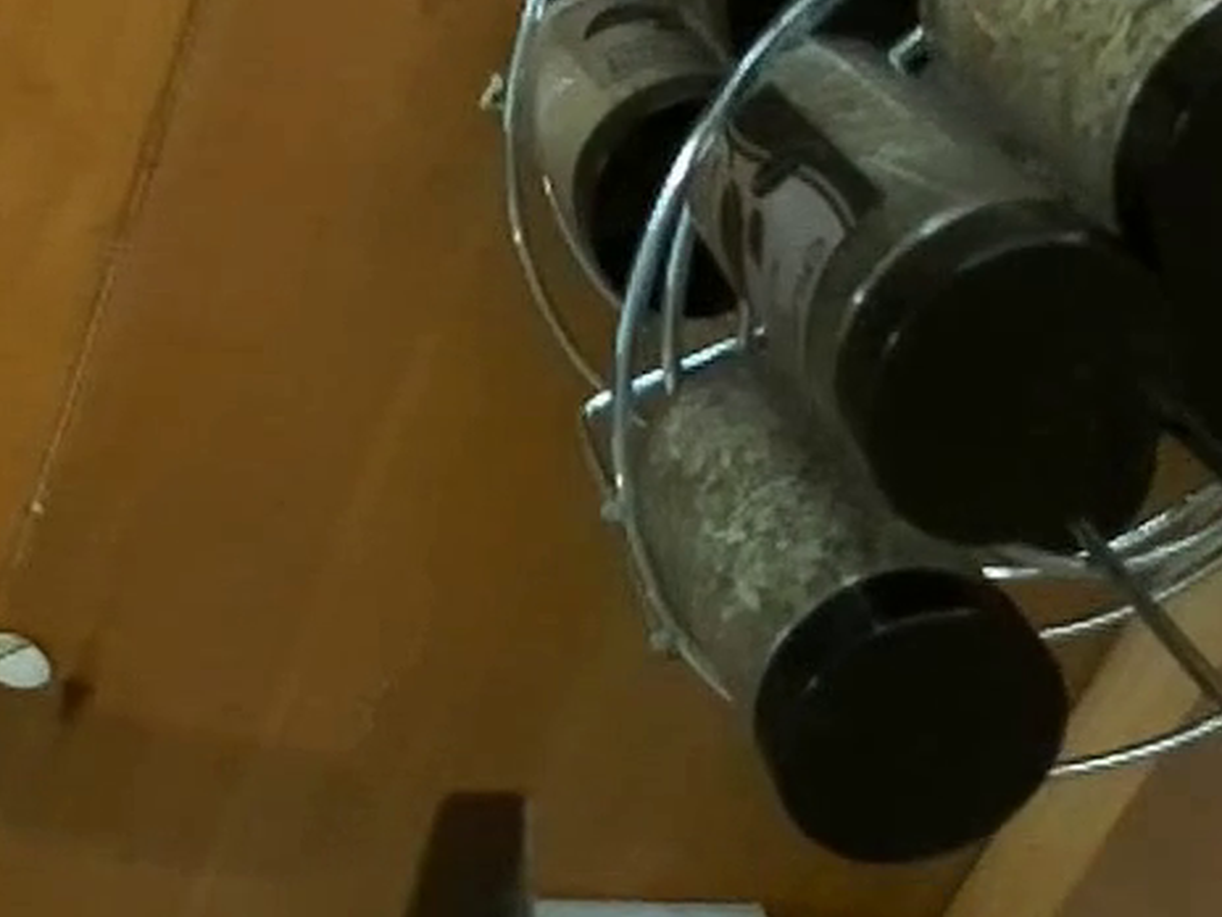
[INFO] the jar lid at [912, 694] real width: 1.6 inches
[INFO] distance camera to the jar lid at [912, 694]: 10.1 inches
